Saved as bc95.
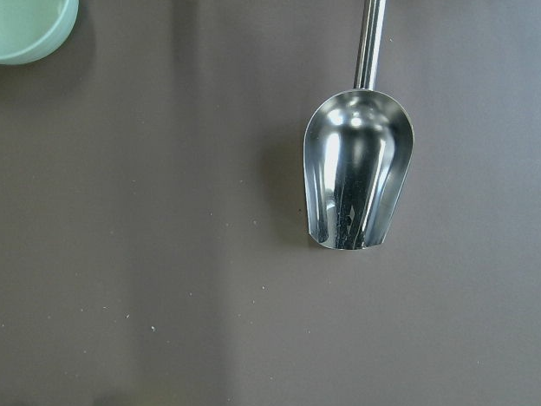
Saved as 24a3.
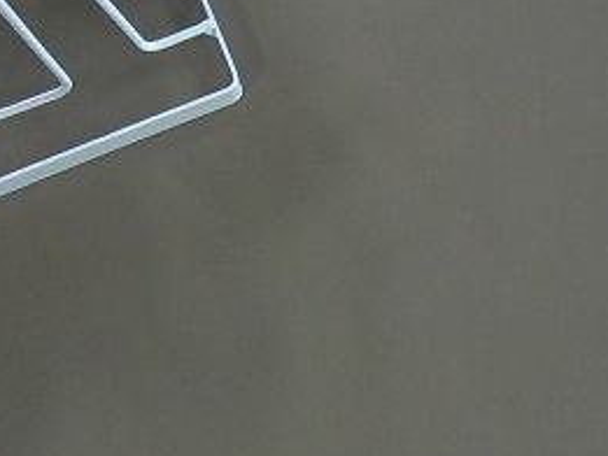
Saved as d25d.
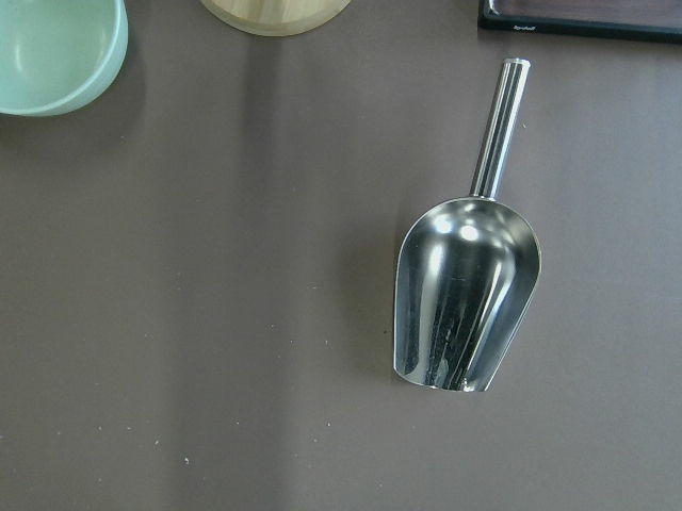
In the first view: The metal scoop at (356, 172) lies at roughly thirty-seven centimetres from the camera.
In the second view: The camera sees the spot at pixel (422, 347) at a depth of thirty-nine centimetres.
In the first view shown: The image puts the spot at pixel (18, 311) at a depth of thirty-nine centimetres.
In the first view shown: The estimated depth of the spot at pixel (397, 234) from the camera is thirty-nine centimetres.
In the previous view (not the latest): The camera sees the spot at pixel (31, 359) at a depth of forty centimetres.
